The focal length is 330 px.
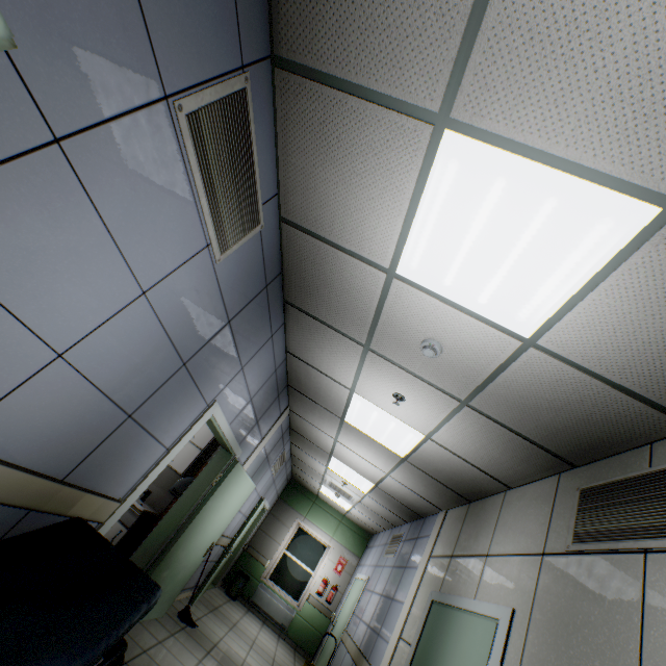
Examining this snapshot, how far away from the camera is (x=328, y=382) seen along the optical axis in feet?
13.8

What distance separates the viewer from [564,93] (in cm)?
126

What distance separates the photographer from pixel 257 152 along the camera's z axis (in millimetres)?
2061

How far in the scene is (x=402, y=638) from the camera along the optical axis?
4141 mm

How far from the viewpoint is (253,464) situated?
577cm

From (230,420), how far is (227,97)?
3.18 metres

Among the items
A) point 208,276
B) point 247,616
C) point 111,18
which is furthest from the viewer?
point 247,616

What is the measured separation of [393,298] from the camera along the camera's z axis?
2.53 m

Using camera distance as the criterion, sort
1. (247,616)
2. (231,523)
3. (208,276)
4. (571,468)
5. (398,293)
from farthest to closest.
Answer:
(247,616) > (231,523) > (571,468) > (398,293) > (208,276)

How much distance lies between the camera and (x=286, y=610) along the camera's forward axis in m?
8.87

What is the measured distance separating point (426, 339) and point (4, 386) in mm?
2471

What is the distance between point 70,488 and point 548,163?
3100 millimetres

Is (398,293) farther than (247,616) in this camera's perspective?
No

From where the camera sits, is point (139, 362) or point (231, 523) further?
point (231, 523)

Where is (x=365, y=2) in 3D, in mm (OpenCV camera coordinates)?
(138, -1387, 1397)

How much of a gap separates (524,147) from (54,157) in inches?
73.2

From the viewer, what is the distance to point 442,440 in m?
3.64

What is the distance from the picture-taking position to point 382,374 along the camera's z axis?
3.37 m

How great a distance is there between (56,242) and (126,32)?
32.0 inches

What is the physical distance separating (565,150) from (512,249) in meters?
0.51

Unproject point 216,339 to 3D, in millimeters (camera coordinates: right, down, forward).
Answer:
(-952, 56, 2732)

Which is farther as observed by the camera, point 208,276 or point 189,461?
point 189,461

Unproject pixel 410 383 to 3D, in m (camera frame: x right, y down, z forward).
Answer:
(0.75, 0.49, 3.21)
